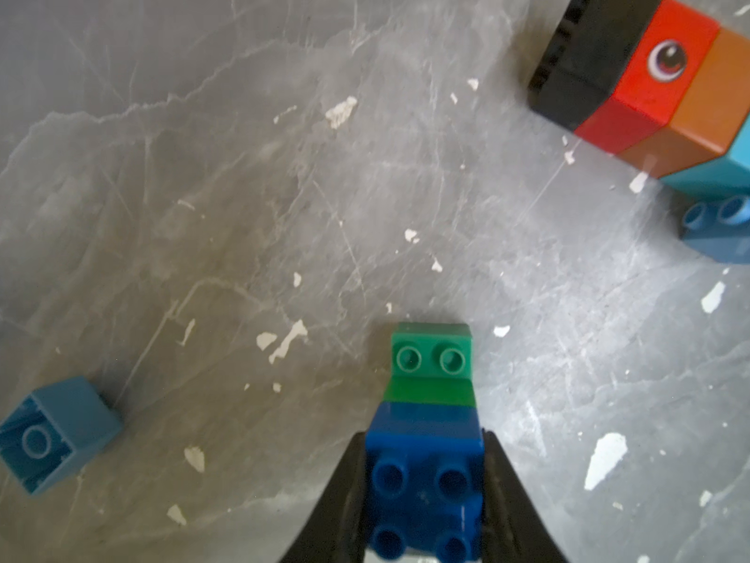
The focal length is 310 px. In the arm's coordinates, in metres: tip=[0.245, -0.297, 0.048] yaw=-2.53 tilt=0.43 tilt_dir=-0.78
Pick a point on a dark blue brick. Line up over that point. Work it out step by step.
Dark blue brick: at (423, 487)
Going straight down, the gripper lands at: (415, 451)
Gap right in the image ≈ 0.003 m
Gap up in the image ≈ -0.001 m
Image right, in the arm's axes = (cos(yaw), sin(yaw)) = (cos(-2.53), sin(-2.53)) = (-0.819, -0.574)
Image up, in the arm's axes = (-sin(yaw), cos(yaw)) = (0.574, -0.819)
Move = gap right * image right + gap up * image up = 0.003 * (-0.819, -0.574) + (-0.001) * (0.574, -0.819) = (-0.003, -0.001) m
Goal = tip + move = (0.245, -0.297) + (-0.003, -0.001) = (0.242, -0.298) m
Distance to move = sqrt((-0.003)^2 + (-0.001)^2) = 0.003 m
Lined up to begin with (within 0.02 m)? 0.003 < 0.02, so yes
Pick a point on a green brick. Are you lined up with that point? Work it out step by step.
Green brick: at (431, 360)
Going straight down, the gripper lands at: (415, 451)
Gap right in the image ≈ 0.004 m
Gap up in the image ≈ 0.019 m
Image right, in the arm's axes = (cos(yaw), sin(yaw)) = (cos(-2.53), sin(-2.53)) = (-0.819, -0.574)
Image up, in the arm's axes = (-sin(yaw), cos(yaw)) = (0.574, -0.819)
Move = gap right * image right + gap up * image up = 0.004 * (-0.819, -0.574) + 0.019 * (0.574, -0.819) = (0.008, -0.018) m
Goal = tip + move = (0.245, -0.297) + (0.008, -0.018) = (0.253, -0.315) m
Distance to move = sqrt(0.008^2 + (-0.018)^2) = 0.01970 m
Lined up (within 0.02 m)? 0.01970 < 0.02, so yes
